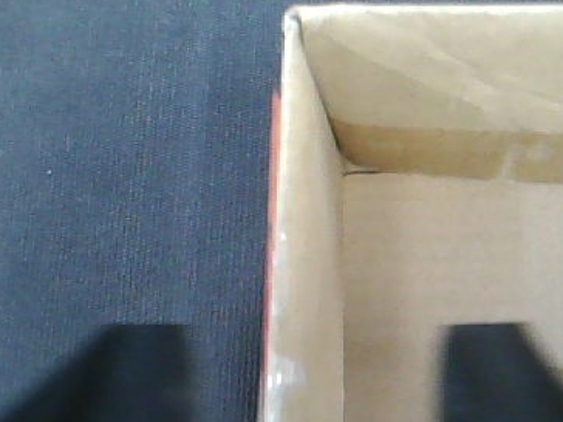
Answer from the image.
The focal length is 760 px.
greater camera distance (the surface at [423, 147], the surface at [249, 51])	The surface at [249, 51]
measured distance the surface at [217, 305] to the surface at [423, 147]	4 inches
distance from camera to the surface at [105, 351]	4 inches
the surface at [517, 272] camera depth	12 inches
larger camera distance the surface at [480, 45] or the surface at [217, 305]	The surface at [217, 305]
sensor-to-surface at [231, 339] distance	12 inches
